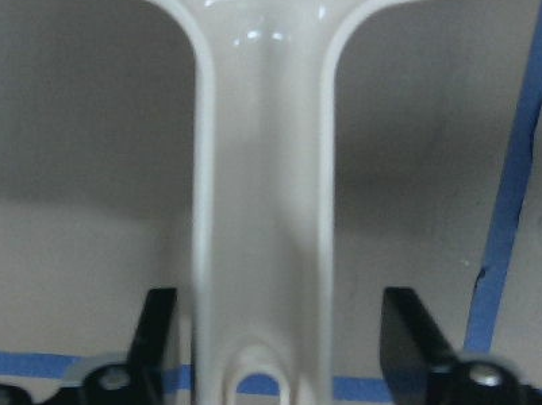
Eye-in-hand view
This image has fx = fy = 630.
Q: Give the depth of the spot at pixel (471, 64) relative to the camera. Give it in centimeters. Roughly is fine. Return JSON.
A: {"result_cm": 21}
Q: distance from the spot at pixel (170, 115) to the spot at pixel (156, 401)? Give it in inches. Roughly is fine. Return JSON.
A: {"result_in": 5}
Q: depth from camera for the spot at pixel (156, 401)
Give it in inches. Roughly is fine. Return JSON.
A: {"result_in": 4}
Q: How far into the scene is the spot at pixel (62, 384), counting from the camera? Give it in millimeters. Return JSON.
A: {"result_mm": 102}
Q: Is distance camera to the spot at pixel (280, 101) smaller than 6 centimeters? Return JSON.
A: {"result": false}
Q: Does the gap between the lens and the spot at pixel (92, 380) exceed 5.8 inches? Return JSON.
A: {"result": false}
